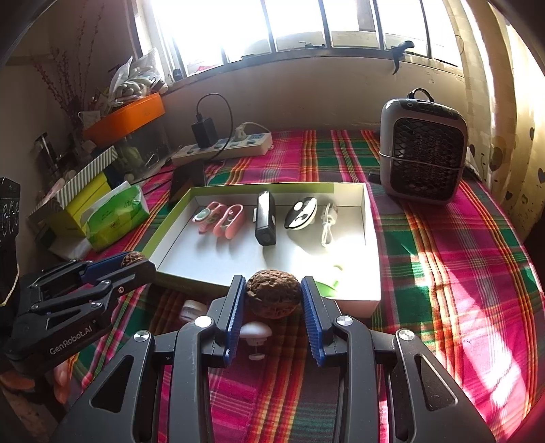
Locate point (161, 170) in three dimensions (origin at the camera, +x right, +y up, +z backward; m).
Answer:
(-0.297, 0.158, -0.501)

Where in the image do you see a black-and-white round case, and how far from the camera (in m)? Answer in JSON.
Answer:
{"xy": [301, 213], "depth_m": 0.230}

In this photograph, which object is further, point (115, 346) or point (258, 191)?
point (258, 191)

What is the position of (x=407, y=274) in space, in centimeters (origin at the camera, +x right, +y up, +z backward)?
(13.3, -4.5, -17.0)

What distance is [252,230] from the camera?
0.829 ft

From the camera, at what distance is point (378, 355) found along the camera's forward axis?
62 millimetres

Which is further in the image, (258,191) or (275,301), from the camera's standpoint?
(258,191)

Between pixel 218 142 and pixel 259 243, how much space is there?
1.145ft

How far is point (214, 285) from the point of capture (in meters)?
0.164

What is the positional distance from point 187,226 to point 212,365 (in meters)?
0.246

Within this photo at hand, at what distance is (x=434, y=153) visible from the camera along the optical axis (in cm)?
17.7

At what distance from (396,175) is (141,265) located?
0.936ft

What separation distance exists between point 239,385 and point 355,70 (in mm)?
610

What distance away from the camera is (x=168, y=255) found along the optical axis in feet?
0.811

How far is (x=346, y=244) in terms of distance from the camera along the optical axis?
210 mm

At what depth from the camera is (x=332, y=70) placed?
0.391 meters

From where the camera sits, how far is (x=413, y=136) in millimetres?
180

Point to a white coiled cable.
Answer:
(328, 222)

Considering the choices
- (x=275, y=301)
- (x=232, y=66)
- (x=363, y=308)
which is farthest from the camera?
(x=232, y=66)
